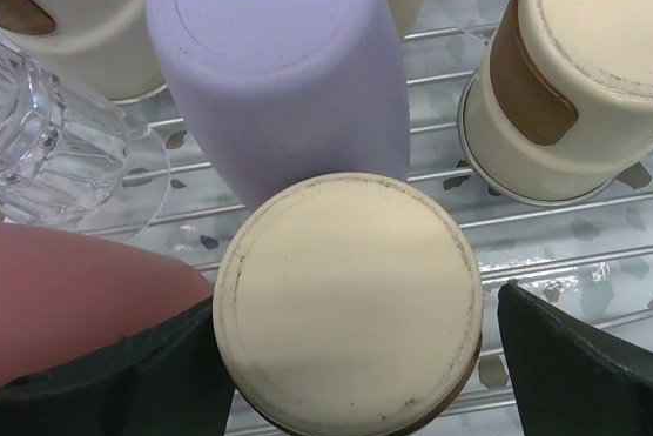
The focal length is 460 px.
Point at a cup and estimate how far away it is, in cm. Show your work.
Pixel: (277, 46)
Opposite edges: (170, 88), (398, 42)
Apparent size = √((398 − 170)² + (88 − 42)²) = 233 px
Physical size ≈ 5.3 cm
Depth = focal length × physical size / apparent size = 460 × 5.3 / 233 = 10.5 cm
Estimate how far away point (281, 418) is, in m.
0.103
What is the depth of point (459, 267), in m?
0.107
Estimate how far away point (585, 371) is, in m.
0.087
